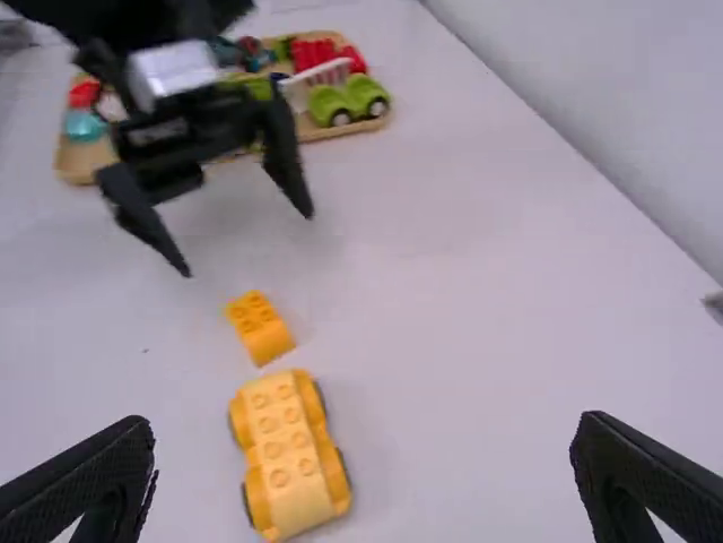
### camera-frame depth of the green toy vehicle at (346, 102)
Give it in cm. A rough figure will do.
51 cm.

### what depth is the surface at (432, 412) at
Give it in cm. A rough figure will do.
31 cm.

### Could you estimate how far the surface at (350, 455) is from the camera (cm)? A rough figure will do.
29 cm.

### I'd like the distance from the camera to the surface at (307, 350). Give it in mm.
340 mm.

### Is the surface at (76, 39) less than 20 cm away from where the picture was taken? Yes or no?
No.

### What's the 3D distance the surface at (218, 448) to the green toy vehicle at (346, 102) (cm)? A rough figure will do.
39 cm.

